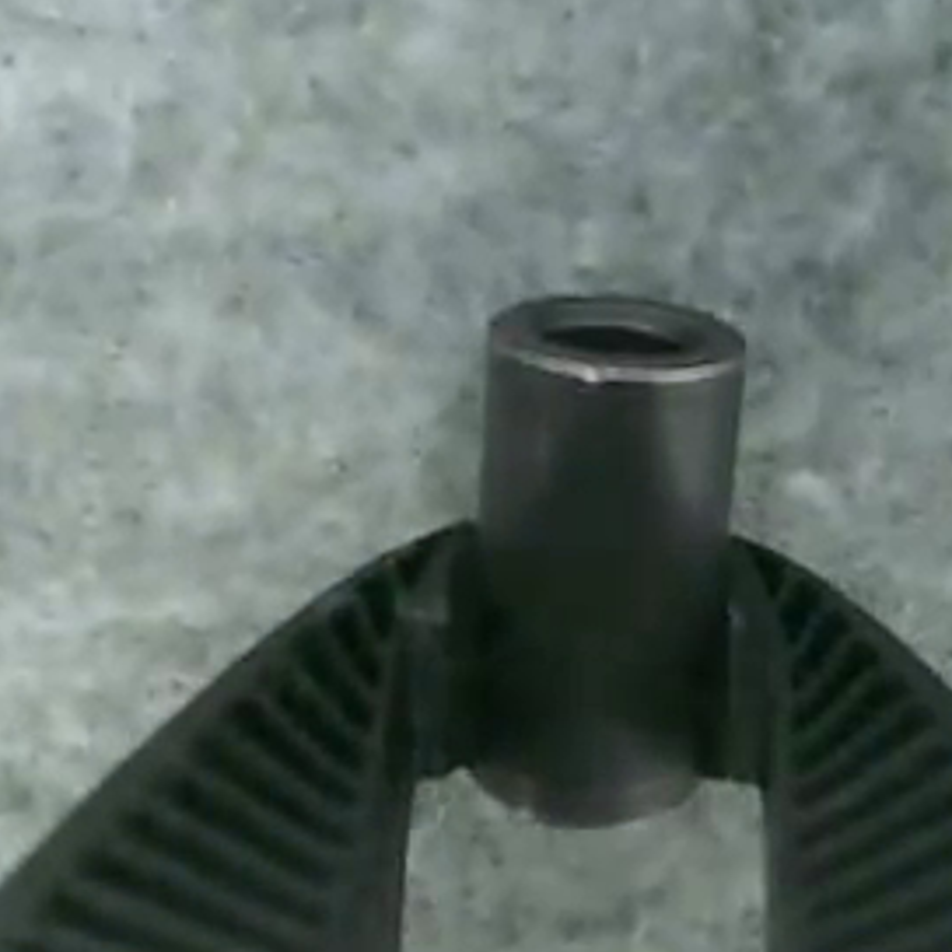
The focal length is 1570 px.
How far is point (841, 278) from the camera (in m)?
0.13
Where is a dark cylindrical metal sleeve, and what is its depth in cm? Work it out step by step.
Pixel: (610, 397)
Edge pixels: (590, 822), (619, 298)
Span in the image = sqrt((619 - 590)^2 + (822 - 298)^2) = 525 px
Real span ≈ 3.9 cm
Depth = focal length * real span / span in the image = 1570 * 3.9 / 525 = 11.7 cm
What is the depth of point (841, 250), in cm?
13.1
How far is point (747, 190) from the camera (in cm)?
13.0
